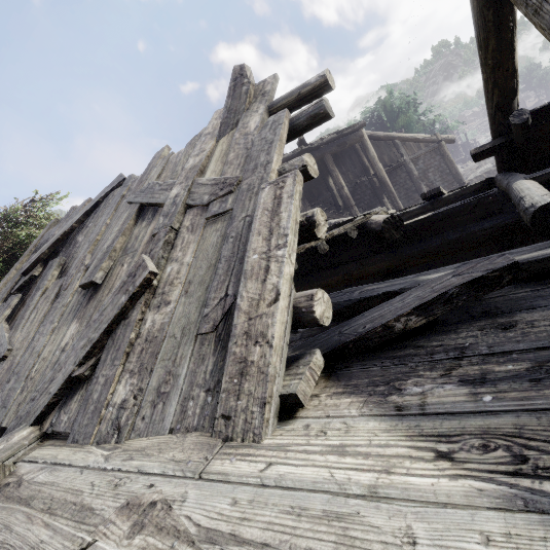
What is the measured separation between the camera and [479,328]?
1.81m

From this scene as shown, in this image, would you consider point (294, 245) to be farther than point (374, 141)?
No

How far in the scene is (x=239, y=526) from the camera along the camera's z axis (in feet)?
4.02

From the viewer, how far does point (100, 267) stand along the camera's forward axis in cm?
403

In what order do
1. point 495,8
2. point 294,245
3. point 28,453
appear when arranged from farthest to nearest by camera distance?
point 495,8 > point 28,453 > point 294,245

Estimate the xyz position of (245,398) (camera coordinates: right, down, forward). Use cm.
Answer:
(-16, 68, 184)

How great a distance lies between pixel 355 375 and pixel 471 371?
605mm

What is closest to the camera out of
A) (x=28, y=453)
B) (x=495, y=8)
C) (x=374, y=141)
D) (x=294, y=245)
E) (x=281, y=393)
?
(x=281, y=393)

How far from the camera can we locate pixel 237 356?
202 cm

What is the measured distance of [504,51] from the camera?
14.2 feet

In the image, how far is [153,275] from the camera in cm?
308

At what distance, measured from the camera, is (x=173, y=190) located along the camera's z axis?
4003mm

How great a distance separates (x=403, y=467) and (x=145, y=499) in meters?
1.21

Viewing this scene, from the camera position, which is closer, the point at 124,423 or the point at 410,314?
the point at 410,314

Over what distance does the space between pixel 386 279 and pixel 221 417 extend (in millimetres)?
5494

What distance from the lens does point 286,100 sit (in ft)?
12.8

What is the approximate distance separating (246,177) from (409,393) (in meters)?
2.45

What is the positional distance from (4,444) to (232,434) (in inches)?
95.8

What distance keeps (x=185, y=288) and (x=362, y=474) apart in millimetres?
2096

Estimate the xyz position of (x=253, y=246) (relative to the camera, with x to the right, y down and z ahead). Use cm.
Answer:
(-16, -22, 243)

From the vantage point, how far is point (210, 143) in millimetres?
4346

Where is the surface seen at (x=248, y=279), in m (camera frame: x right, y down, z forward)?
(-0.18, 0.02, 2.30)

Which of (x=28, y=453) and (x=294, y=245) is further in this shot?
(x=28, y=453)
